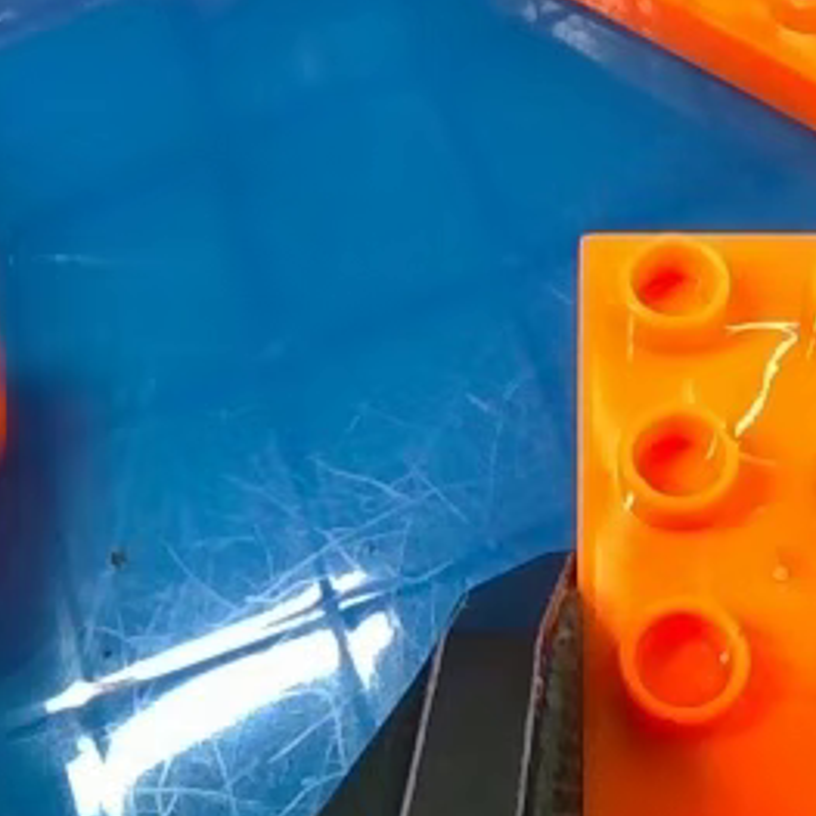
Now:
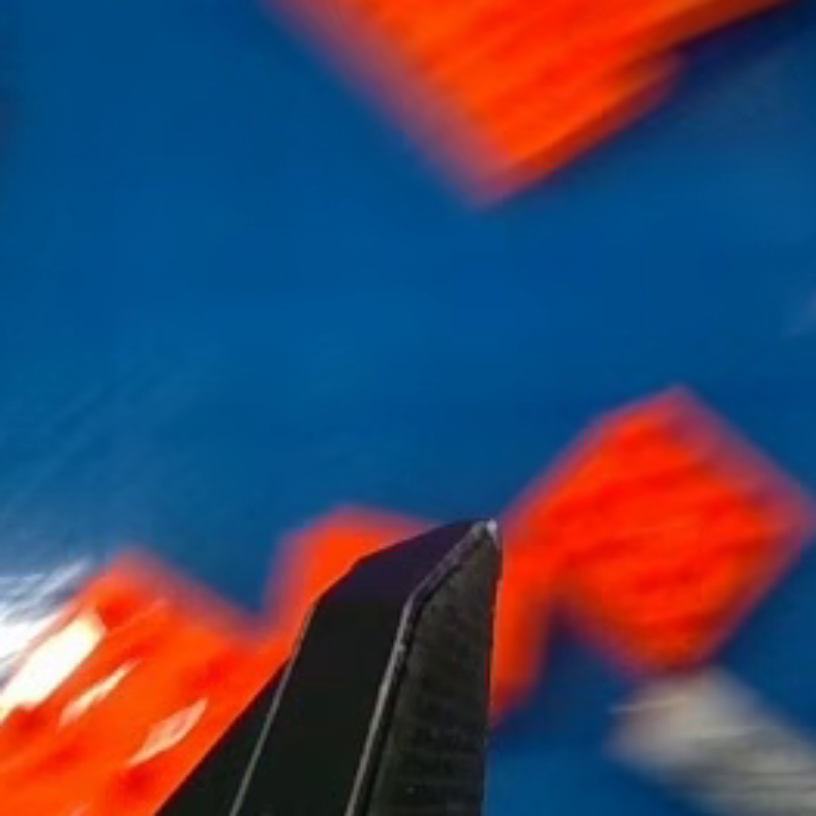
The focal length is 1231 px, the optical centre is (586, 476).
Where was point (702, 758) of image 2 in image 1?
out of view
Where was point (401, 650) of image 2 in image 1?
on the gripper
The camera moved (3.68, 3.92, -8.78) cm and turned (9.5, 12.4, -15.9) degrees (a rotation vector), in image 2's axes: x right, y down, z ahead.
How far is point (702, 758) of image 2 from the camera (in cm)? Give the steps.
Match in image 1: out of view, so can't triangulate
Estimated depth ≈ 16.9 cm
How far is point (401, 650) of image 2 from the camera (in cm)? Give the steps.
Match in image 1: it moves with the camera, so can't triangulate
Estimated depth ≈ 7.4 cm
